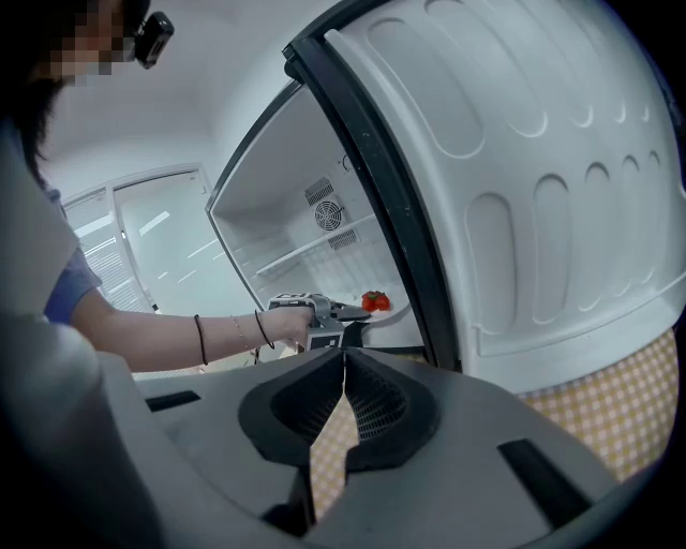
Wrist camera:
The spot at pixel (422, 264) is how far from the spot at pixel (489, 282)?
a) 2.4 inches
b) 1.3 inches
a) 2.4 inches
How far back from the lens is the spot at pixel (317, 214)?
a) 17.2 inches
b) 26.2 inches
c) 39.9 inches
a) 17.2 inches
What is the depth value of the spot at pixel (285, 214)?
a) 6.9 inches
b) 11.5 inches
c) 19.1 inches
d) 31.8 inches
c) 19.1 inches
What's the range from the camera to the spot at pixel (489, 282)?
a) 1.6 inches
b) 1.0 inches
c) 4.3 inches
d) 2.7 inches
c) 4.3 inches
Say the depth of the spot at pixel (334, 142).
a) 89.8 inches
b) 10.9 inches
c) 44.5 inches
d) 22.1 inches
b) 10.9 inches
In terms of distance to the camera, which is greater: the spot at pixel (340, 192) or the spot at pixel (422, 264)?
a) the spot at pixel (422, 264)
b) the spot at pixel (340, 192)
b) the spot at pixel (340, 192)
